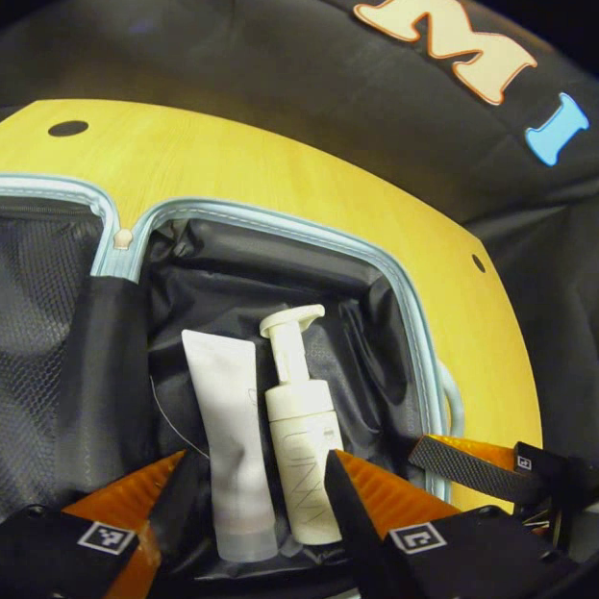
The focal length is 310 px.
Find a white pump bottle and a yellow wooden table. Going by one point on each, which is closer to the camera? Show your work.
White pump bottle: at (304, 442), depth ≈ 17.0 cm
Yellow wooden table: at (241, 163), depth ≈ 34.5 cm
Depths: 17.0 < 34.5
Closer to the camera: white pump bottle
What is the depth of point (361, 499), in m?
0.091
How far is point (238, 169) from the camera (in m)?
0.338
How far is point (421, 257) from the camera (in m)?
0.418
